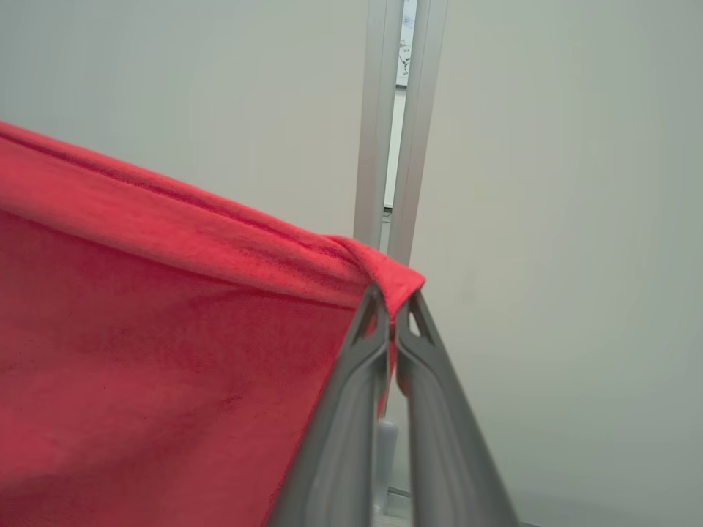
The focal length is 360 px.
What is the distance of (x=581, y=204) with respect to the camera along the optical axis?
0.426 m

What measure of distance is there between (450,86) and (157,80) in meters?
0.375

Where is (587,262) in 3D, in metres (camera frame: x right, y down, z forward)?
(0.311, -0.001, 0.450)

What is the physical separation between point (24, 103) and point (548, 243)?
75.7 cm

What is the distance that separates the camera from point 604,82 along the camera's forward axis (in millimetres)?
373

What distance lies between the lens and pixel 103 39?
1.555 feet

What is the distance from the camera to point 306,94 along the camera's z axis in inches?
17.63

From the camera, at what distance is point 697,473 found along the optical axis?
0.525m

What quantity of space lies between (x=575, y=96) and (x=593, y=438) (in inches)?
20.38

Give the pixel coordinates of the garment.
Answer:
(132,330)

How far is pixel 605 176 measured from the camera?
1.337 feet

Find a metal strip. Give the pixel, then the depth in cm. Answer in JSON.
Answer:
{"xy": [414, 148], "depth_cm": 44.7}

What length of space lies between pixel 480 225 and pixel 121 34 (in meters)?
0.524

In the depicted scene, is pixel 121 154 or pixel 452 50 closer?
pixel 452 50

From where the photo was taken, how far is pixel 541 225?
1.464 ft

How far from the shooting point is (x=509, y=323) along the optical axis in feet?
1.663

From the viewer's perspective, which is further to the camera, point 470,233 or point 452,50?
point 470,233

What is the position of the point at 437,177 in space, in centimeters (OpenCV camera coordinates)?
(11.0, -11.0, 45.4)

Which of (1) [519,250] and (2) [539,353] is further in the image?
(2) [539,353]
